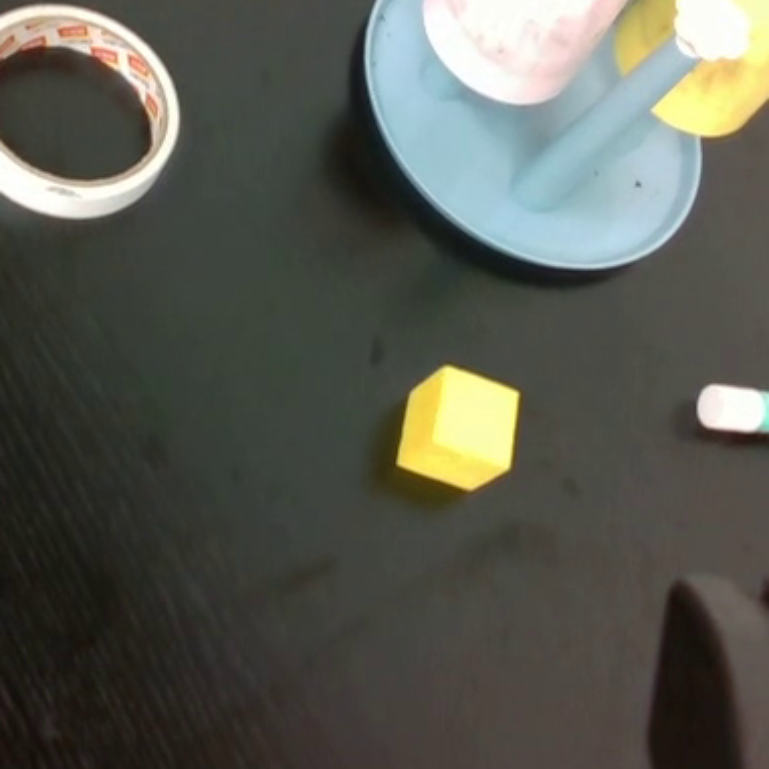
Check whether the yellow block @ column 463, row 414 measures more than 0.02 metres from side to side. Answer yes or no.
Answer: Yes.
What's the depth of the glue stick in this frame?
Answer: 0.539 metres.
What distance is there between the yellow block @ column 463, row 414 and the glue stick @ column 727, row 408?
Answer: 0.141 metres.
